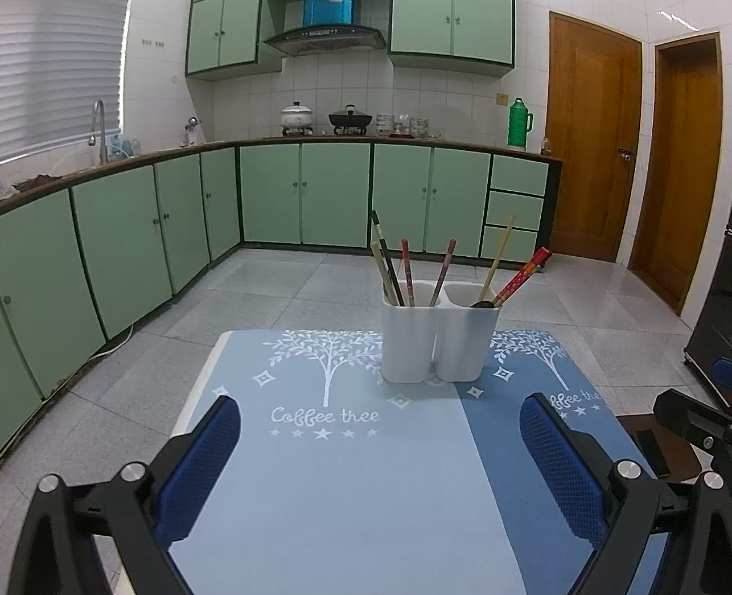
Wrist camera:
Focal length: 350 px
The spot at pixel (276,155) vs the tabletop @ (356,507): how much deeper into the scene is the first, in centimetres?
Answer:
184.3 centimetres
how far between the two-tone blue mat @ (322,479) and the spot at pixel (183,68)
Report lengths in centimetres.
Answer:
291.5 centimetres
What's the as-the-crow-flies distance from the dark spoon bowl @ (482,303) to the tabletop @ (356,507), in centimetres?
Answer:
27.6 centimetres
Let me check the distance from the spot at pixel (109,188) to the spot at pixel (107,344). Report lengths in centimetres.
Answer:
70.8 centimetres
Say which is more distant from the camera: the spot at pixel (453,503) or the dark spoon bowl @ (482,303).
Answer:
the dark spoon bowl @ (482,303)
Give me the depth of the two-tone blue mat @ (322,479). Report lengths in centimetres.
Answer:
33.1 centimetres
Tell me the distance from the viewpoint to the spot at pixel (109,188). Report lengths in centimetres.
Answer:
113.6 centimetres
